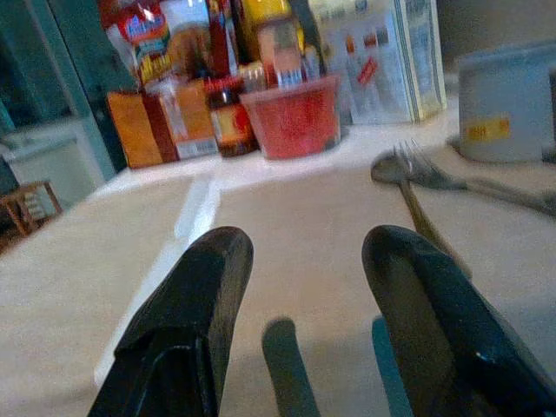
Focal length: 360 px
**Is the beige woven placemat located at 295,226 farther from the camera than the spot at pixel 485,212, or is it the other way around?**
Probably the beige woven placemat located at 295,226.

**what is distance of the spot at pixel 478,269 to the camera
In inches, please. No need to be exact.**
Estimated at 6 in.

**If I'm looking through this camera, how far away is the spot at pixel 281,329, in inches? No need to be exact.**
6 in or so.

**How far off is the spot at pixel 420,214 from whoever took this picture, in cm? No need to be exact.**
About 22 cm.

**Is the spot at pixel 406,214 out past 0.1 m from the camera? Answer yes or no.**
yes

